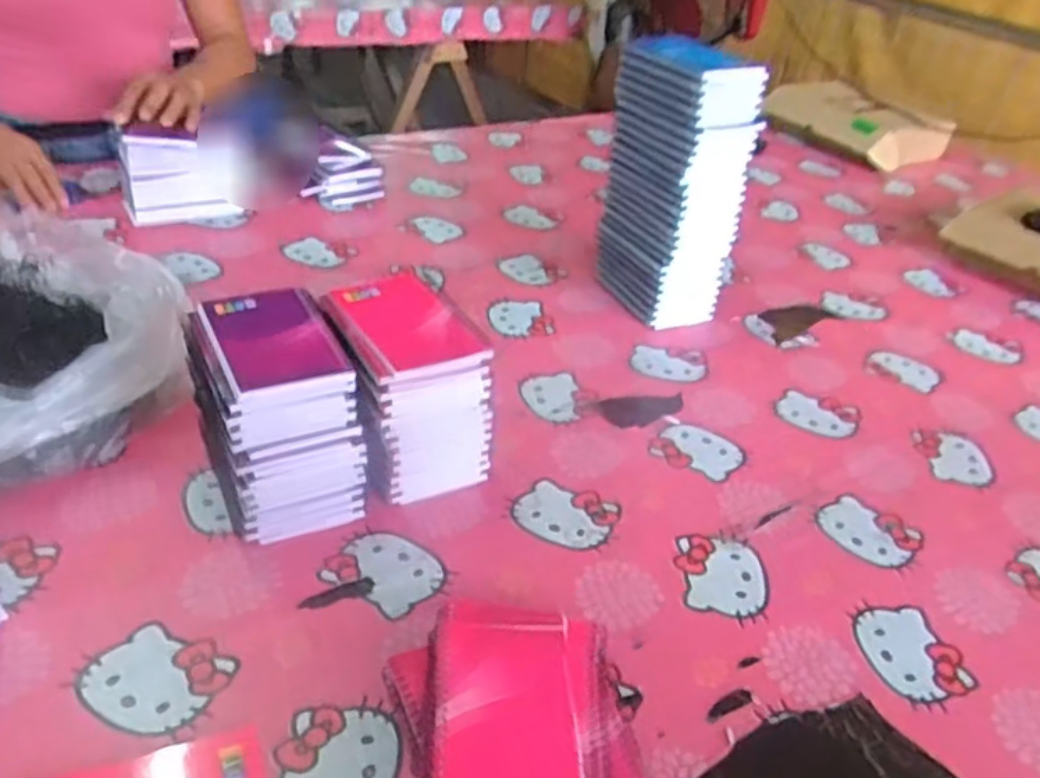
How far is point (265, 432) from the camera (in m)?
0.579
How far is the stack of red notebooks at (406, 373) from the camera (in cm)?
67.1
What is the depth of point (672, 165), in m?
0.852
